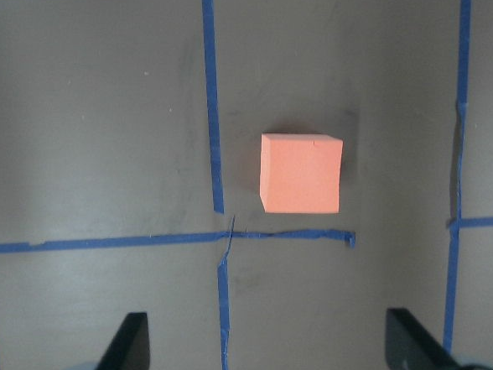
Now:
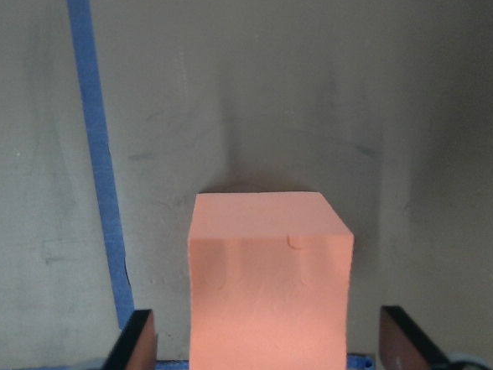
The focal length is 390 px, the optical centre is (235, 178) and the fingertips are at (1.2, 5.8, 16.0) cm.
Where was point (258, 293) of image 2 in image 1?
[297, 170]
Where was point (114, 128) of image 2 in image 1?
[221, 98]
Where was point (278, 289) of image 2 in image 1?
[306, 168]
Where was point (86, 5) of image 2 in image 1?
[213, 34]
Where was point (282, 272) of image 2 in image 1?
[308, 159]
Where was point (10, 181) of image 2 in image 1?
[164, 125]
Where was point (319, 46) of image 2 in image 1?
[327, 58]
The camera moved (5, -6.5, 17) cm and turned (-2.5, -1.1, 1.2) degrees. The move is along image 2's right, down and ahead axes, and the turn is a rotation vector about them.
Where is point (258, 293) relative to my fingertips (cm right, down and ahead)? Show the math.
Same point in image 1: (297, 170)
Lens distortion: small
Corrected for the turn = (297, 170) rotated by (2.5, 1.1, -1.2) degrees = (304, 152)
Shift in y = 152 - 293 = -141 px
Pixels from centre = 152 - 178 = -26 px
Depth = (focal length * move down - pixels from centre * move ahead) / shift = (390 * (-6.5) - (-26) * 17) / (-141) = (-2535 - (-442)) / (-141) = -2093 / (-141) = 14.8 cm
Right of the camera = (x - centre x) * depth / focal length = (258 - 235) * 14.8 / 390 = 0.9 cm
Down from the camera = (y - centre y) * depth / focal length = (293 - 178) * 14.8 / 390 = 4.4 cm
Offset = (right, down, depth) - fingertips = (0.9, 4.4, 14.8) - (1.2, 5.8, 16.0) = (-0.3, -1.4, -1.2) cm
Is that point where the fingertips would close? maybe
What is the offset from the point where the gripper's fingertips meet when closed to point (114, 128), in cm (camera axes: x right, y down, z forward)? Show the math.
Same point in image 1: (221, 98)
Lens distortion: small
Corrected for the turn = (221, 98) rotated by (2.5, 1.1, -1.2) degrees = (227, 80)
Shift in x = 227 - 114 = 113 px
Pixels from centre = 227 - 235 = -8 px
Depth = (focal length * move right - pixels from centre * move ahead) / shift = (390 * 5 - (-8) * 17) / 113 = (1950 - (-136)) / 113 = 2086 / 113 = 18.5 cm
Right of the camera = (x - centre x) * depth / focal length = (114 - 235) * 18.5 / 390 = -5.7 cm
Down from the camera = (y - centre y) * depth / focal length = (128 - 178) * 18.5 / 390 = -2.4 cm
Offset = (right, down, depth) - fingertips = (-5.7, -2.4, 18.5) - (1.2, 5.8, 16.0) = (-6.9, -8.2, 2.5) cm
Is that point where the fingertips would close? no
